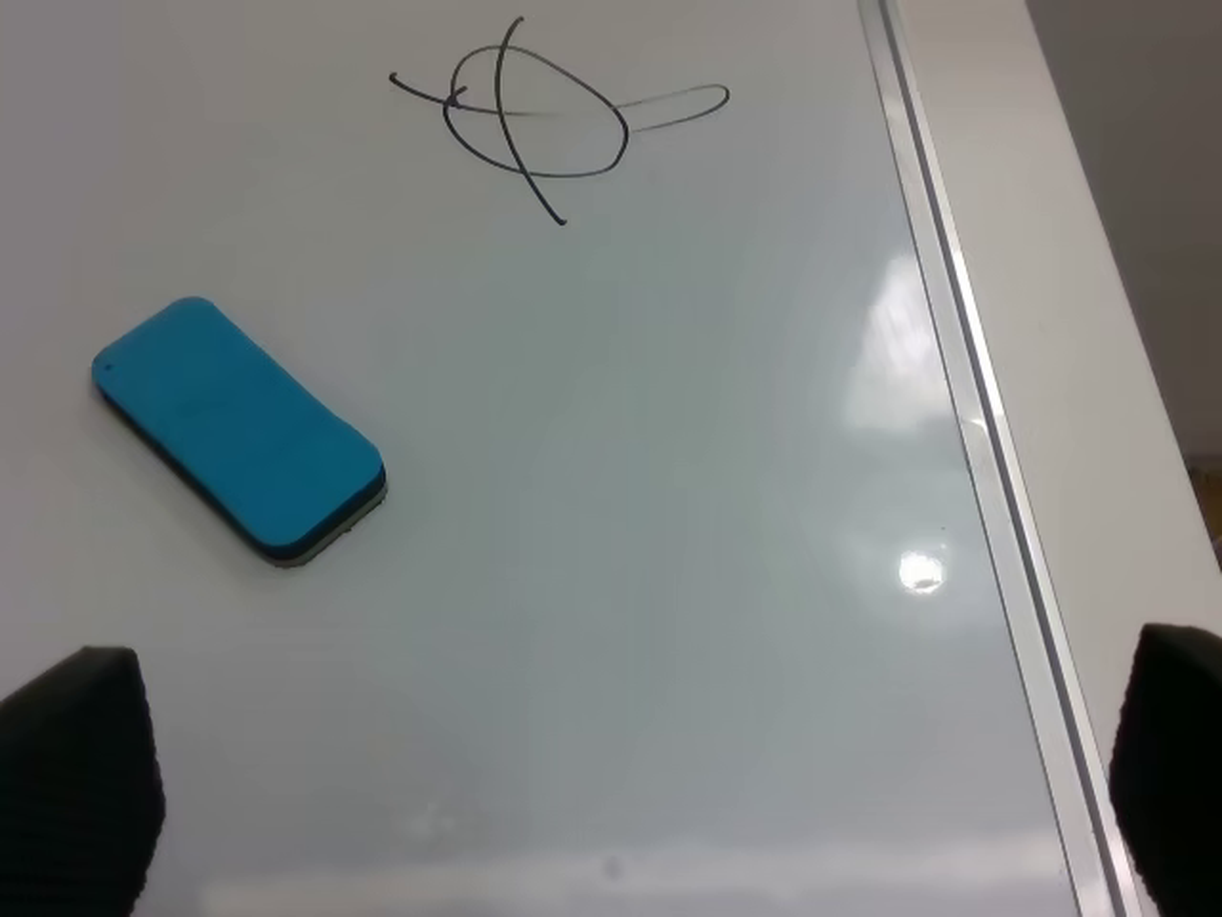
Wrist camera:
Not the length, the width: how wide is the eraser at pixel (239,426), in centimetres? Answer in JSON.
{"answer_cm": 5.1}
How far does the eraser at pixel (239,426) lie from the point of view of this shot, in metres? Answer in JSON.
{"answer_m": 0.396}
